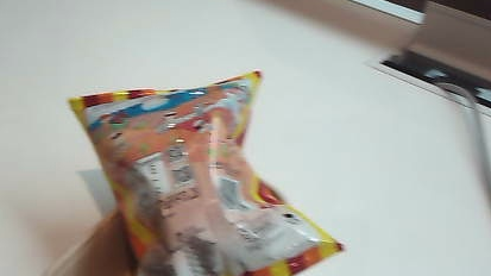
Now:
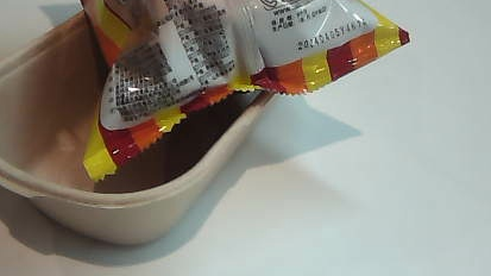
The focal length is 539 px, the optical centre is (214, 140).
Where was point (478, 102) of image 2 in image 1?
[409, 265]
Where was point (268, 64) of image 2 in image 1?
[246, 270]
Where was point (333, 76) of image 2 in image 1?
[291, 273]
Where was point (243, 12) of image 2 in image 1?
[227, 242]
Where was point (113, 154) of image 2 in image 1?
out of view
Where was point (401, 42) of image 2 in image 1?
[338, 250]
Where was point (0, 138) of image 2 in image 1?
out of view
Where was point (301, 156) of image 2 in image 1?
out of view
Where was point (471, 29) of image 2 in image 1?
[411, 192]
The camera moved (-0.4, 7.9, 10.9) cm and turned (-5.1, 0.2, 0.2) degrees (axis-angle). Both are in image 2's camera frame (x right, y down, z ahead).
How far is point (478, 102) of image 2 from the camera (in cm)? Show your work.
Match in image 1: (409, 265)
Lens distortion: small
Corrected for the turn = (409, 265) rotated by (5.1, -0.2, -0.2) degrees = (404, 215)
Shift in y = 215 - 102 = 113 px
Pixels from centre = 215 - 140 = 75 px
Depth = (focal length * move down - pixels from centre * move ahead) / shift = (539 * 7.9 - 75 * 10.9) / 113 = (4258.1 - 817.5) / 113 = 3440.6 / 113 = 30.4 cm
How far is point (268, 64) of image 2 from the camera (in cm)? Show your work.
Match in image 1: (246, 270)
Lens distortion: small
Corrected for the turn = (246, 270) rotated by (5.1, -0.2, -0.2) degrees = (244, 220)
Shift in y = 220 - 64 = 156 px
Pixels from centre = 220 - 140 = 80 px
Depth = (focal length * move down - pixels from centre * move ahead) / shift = (539 * 7.9 - 80 * 10.9) / 156 = (4258.1 - 872) / 156 = 3386.1 / 156 = 21.7 cm
